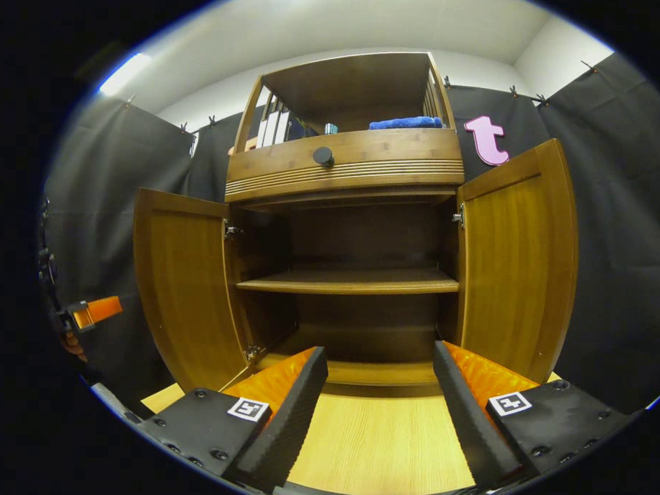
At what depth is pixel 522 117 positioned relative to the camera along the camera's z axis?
67.1cm

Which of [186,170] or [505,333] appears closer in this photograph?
[505,333]

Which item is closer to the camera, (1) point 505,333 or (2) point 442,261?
(1) point 505,333

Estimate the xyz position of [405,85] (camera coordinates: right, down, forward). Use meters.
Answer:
(0.247, -0.716, 0.648)

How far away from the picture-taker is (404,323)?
0.782 metres

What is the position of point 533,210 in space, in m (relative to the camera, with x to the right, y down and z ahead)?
(0.205, -0.046, 0.166)

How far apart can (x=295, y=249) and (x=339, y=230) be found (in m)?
0.194

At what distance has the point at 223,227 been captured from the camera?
0.518 meters

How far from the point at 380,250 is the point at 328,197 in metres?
0.405

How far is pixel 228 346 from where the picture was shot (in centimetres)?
47.7

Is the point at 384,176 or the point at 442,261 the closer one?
the point at 384,176

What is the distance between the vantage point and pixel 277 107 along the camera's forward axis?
745 mm

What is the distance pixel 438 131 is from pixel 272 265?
0.637 meters

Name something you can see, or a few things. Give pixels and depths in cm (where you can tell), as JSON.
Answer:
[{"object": "table", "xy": [380, 439]}, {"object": "wooden shoe cabinet", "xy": [344, 168], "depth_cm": 44.8}, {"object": "blue cloth", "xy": [410, 122], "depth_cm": 44.5}, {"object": "bare inner shelf", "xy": [344, 280]}]

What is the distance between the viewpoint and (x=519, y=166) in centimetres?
17.8

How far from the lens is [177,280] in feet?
1.230

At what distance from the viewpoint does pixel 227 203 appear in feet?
1.733

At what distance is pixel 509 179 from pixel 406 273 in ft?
1.428
